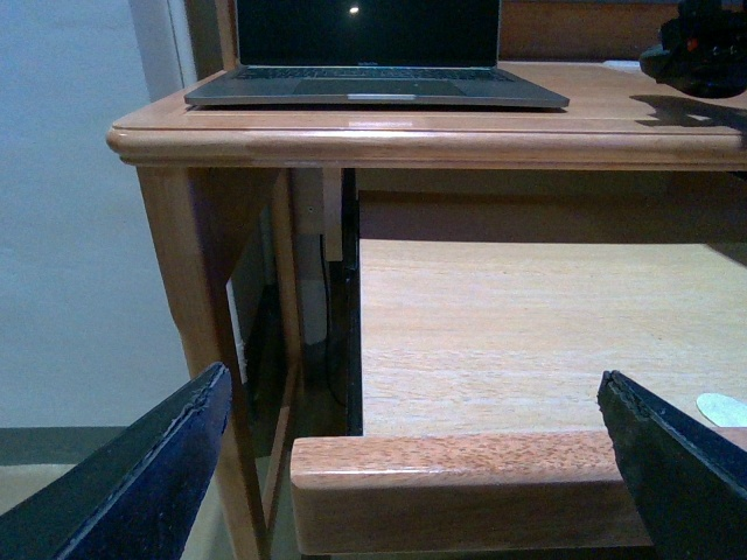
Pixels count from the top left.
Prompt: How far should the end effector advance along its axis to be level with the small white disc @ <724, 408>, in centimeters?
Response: The small white disc @ <724, 408>: 6.8 cm.

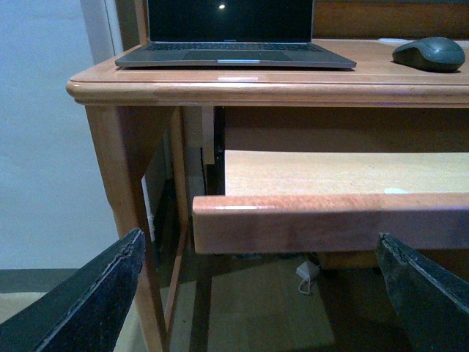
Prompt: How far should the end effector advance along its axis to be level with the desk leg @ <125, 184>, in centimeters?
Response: The desk leg @ <125, 184>: 23.6 cm.

